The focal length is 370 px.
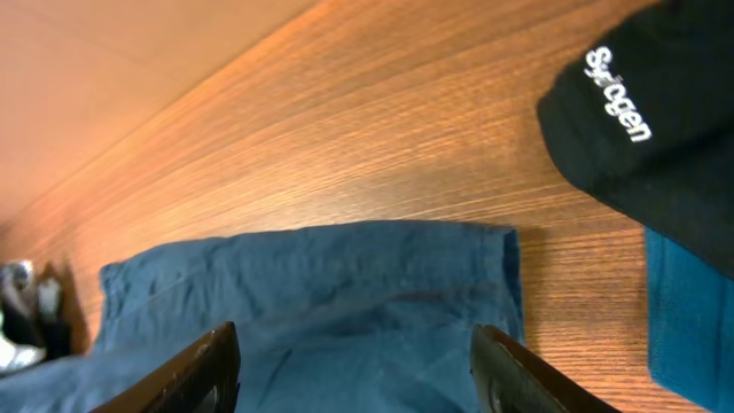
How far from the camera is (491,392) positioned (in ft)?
0.274

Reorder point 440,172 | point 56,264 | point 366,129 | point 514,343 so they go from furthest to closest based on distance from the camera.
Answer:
point 56,264 → point 366,129 → point 440,172 → point 514,343

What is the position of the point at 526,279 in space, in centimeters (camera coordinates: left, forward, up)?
(-8.4, 19.0, -3.8)

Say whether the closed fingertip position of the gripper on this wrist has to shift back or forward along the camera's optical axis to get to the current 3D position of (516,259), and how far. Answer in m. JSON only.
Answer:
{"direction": "forward", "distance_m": 0.098}

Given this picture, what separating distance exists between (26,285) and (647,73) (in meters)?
0.715

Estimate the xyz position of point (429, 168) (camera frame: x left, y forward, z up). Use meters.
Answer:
(-0.041, 0.233, 0.023)

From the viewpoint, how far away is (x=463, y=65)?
0.232 metres

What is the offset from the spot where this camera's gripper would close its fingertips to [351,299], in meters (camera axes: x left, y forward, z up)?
(0.008, 0.150, -0.027)

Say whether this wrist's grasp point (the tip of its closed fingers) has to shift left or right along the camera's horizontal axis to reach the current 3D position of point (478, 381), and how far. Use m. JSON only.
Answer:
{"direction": "right", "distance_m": 0.029}

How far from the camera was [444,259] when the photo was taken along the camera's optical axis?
213mm

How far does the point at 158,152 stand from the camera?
442mm

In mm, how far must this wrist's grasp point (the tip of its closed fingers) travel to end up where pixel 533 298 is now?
126

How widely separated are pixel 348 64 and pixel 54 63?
12.05 inches

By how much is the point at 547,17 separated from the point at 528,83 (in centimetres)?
3.9

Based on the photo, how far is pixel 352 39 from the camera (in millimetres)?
292

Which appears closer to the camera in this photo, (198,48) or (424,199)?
(424,199)

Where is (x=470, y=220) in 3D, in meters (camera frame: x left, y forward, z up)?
(-0.061, 0.212, -0.009)

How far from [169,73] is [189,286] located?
22.7 cm

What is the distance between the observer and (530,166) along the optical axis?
0.199 metres

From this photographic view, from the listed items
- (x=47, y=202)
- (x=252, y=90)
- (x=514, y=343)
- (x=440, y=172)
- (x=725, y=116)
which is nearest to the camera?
(x=514, y=343)

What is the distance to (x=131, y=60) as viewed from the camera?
370 mm

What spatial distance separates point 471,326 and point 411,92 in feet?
0.502

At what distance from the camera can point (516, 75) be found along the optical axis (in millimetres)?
212

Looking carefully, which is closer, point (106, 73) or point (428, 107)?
point (428, 107)

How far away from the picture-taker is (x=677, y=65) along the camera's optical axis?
143mm

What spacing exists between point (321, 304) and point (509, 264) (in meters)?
0.129
